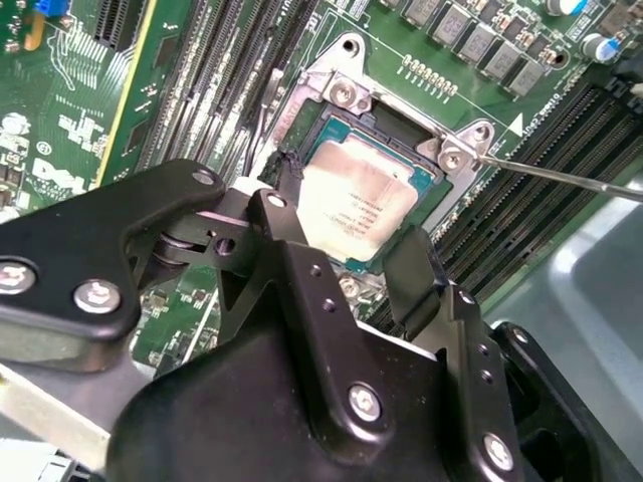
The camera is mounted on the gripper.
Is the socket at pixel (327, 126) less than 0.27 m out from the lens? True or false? True.
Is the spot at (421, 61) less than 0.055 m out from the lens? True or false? False.
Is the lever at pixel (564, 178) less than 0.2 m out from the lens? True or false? True.
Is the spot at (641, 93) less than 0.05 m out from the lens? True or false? False.
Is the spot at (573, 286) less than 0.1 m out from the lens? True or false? False.
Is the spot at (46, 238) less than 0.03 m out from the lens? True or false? False.
